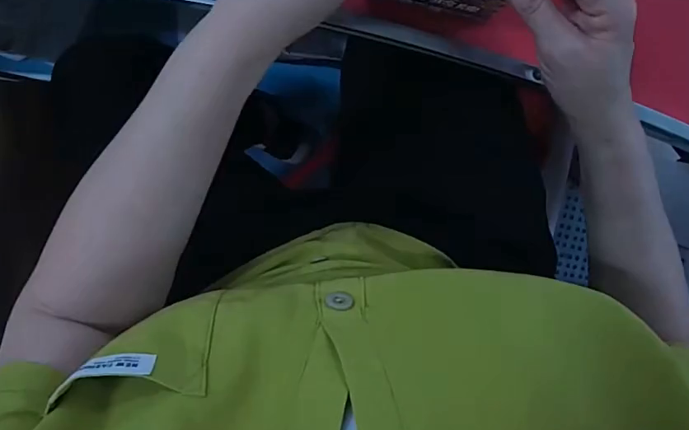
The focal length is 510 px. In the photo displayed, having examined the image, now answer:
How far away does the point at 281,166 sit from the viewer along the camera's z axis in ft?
2.88

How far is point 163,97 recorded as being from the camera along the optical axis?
0.24 m

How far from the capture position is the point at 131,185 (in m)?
0.25

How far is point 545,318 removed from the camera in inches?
8.52

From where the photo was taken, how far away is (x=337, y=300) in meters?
0.23

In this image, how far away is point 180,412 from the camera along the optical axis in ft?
0.59

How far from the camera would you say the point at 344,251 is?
32.1 cm

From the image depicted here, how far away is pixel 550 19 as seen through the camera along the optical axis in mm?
228

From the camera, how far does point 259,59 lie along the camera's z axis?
23.6 centimetres
